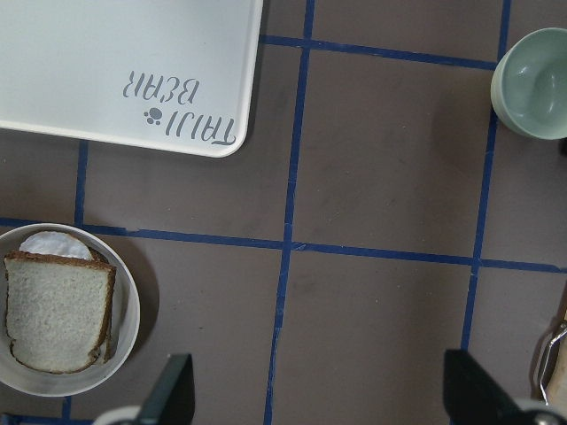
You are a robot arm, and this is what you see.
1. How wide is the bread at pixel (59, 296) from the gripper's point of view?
4.4 in
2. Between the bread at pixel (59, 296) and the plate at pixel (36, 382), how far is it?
5.1 in
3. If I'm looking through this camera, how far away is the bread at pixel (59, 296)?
17.6 in
